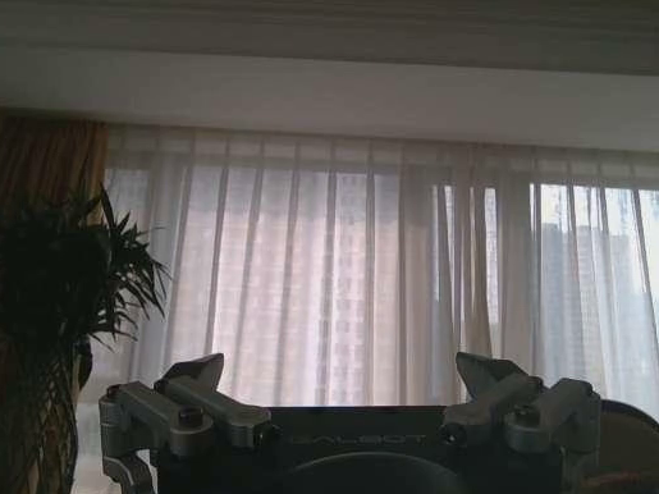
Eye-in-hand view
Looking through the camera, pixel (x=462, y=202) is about 2.7 m away.
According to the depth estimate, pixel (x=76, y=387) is 1.9 m from the camera.
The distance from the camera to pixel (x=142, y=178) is 2.6 m.
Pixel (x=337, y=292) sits 2.5 m from the camera.
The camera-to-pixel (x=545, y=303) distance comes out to 2.6 m.
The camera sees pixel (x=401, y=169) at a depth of 2.7 m.
